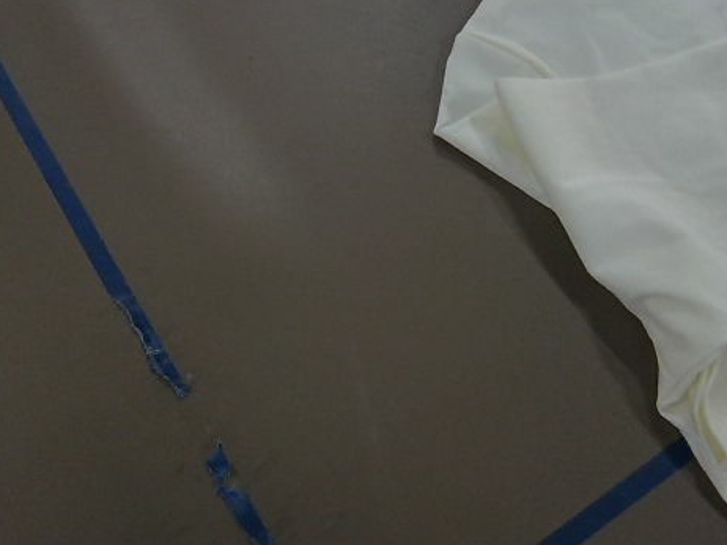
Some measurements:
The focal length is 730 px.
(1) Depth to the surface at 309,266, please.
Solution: 35.9 cm
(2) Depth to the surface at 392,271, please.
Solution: 35.8 cm
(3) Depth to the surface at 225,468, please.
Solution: 33.1 cm
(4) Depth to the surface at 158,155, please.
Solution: 37.9 cm
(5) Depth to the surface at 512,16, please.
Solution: 39.9 cm
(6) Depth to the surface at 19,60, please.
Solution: 39.9 cm
